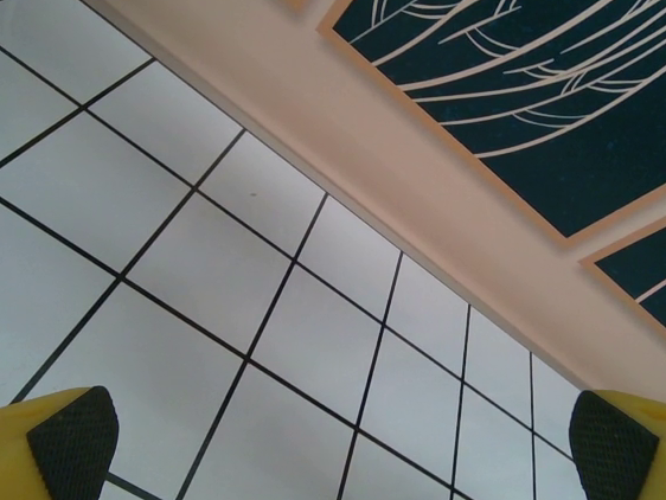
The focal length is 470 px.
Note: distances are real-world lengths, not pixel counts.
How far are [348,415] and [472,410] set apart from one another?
14.4 centimetres

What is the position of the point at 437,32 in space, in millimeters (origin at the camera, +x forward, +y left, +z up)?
(378, -86, 178)

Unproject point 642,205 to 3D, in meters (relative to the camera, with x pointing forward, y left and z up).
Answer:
(0.427, -0.287, 0.041)

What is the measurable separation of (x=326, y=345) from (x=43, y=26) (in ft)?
1.10

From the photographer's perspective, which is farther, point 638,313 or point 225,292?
point 638,313

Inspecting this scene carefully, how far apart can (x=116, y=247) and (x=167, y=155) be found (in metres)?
0.10

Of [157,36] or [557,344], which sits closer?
[157,36]

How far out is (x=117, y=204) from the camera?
1.074 feet

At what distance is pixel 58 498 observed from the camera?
80mm

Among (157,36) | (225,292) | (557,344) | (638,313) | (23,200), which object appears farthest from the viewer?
(557,344)

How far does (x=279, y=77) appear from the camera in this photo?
44.3 cm

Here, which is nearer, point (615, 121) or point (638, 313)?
point (615, 121)

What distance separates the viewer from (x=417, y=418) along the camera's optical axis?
0.39m

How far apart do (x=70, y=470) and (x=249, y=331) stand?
25.7cm

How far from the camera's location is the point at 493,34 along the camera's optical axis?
36.8 cm

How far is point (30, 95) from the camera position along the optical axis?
0.33 metres

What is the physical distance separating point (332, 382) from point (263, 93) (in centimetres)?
28.2

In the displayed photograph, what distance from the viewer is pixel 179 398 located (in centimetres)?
28.8

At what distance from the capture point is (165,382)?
0.29 meters

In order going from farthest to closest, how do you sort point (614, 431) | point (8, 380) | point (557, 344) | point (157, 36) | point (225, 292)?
point (557, 344) → point (157, 36) → point (225, 292) → point (8, 380) → point (614, 431)

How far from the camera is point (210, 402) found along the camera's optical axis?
11.72 inches

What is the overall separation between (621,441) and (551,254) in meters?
0.45

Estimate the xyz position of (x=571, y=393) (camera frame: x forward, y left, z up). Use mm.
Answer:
(545, -279, -168)
